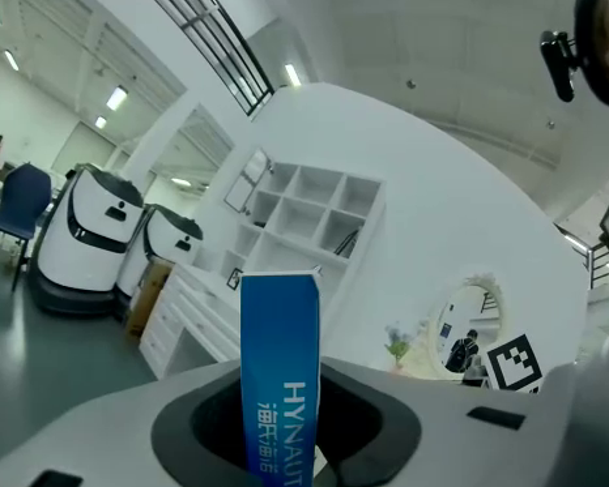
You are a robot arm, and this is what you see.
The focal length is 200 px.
Quick one: depth of point (425, 334)? No need to be exact. Reply in plain English.
Answer: Point (425, 334) appears at a camera distance of 107cm.
What is the distance between the camera and the box @ (280, 405)? No need to be exact. Reply in plain English.
Answer: The box @ (280, 405) sits 7cm from the camera.
Depth reading at point (309, 236)? No need to be exact. Reply in plain English.
Answer: The picture puts point (309, 236) at a depth of 160cm.
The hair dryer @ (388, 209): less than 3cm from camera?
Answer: I can't see the hair dryer here.
